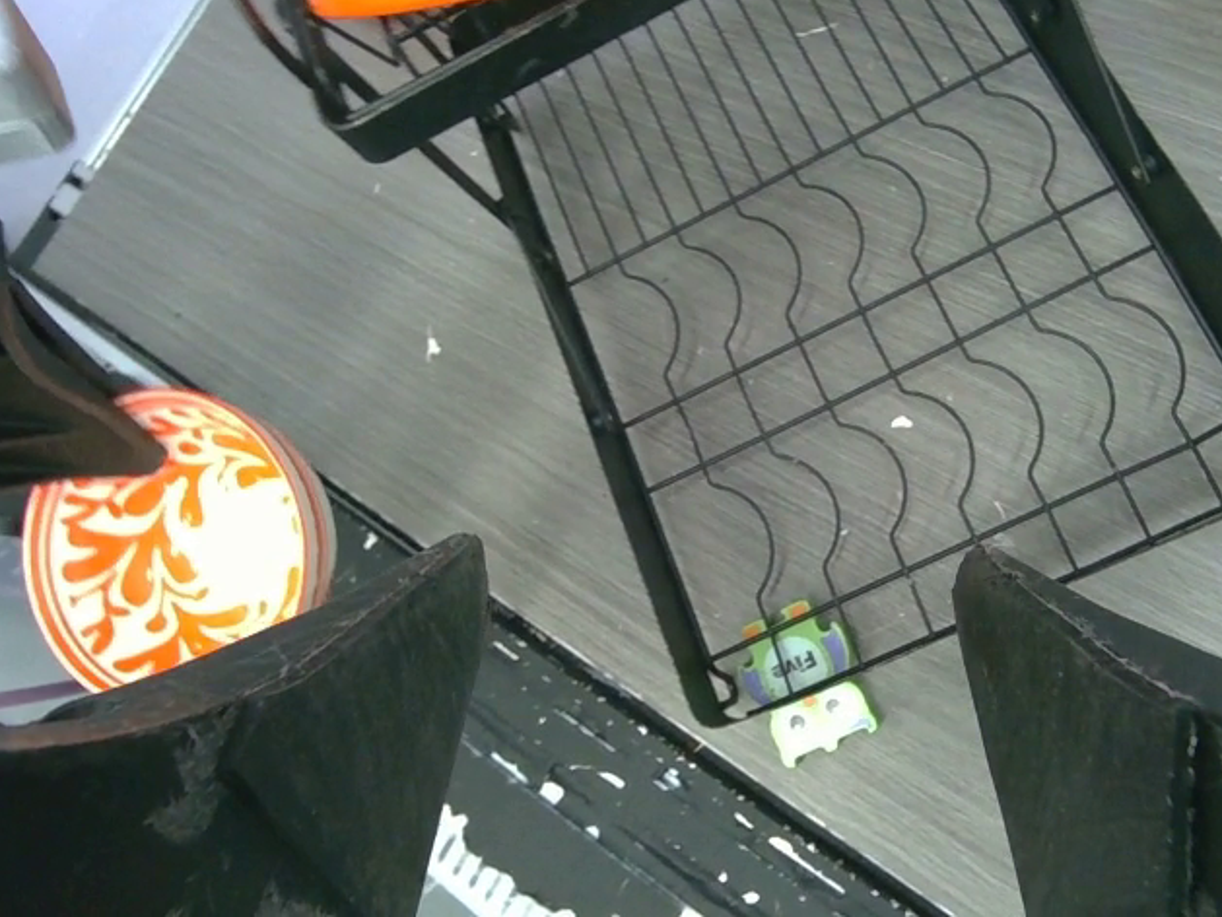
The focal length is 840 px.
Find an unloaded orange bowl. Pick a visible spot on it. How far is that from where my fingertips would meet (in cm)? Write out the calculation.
Where the fingertips would meet: pixel (719, 564), depth ≈ 14.9 cm
Unloaded orange bowl: pixel (177, 556), depth ≈ 32.9 cm
Ahead = object depth - fingertip depth = 32.9 - 14.9 = 18.0 cm
Right of the fingertips ≈ -21.8 cm
Down from the fingertips ≈ 1.9 cm
Distance = √(ahead² + right² + down²) = √(18.0² + (-21.8)² + 1.9²) = 28.3 cm
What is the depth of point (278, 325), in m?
0.53
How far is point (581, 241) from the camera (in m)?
0.48
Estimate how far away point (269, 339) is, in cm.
53.3
